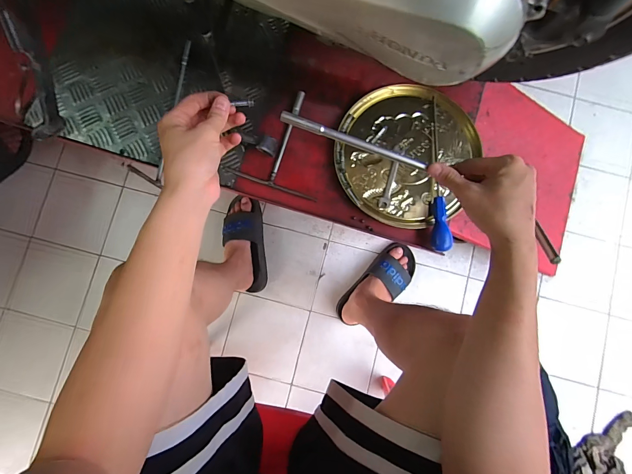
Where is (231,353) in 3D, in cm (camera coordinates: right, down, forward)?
(-22.6, 31.1, 85.5)

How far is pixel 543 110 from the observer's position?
0.888 metres

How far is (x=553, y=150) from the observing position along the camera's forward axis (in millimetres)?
904

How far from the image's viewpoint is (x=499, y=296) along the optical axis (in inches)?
12.38

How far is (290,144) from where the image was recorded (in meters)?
0.587

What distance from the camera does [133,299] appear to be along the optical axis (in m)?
0.278

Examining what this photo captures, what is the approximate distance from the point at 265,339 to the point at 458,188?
2.196 feet

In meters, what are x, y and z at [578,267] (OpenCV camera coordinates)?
(0.826, 0.097, 1.007)

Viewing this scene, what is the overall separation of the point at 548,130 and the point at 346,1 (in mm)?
876

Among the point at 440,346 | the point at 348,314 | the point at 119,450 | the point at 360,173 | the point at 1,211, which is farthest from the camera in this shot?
the point at 1,211

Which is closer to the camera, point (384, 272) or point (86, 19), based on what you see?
point (86, 19)

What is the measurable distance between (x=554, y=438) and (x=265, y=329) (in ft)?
2.622

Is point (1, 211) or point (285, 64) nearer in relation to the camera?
point (285, 64)

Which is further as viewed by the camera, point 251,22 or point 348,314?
point 348,314

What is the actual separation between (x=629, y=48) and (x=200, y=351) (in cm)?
65.8

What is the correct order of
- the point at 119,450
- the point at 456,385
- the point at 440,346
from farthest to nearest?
the point at 440,346, the point at 456,385, the point at 119,450

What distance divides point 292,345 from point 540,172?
83.3 cm

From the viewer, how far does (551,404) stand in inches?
33.43

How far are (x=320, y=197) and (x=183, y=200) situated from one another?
30.7 centimetres

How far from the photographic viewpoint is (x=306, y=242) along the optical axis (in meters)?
0.895

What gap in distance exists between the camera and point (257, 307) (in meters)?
0.863

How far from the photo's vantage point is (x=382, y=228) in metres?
0.565

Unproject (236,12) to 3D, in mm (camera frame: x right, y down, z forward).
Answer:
(-152, -431, 615)
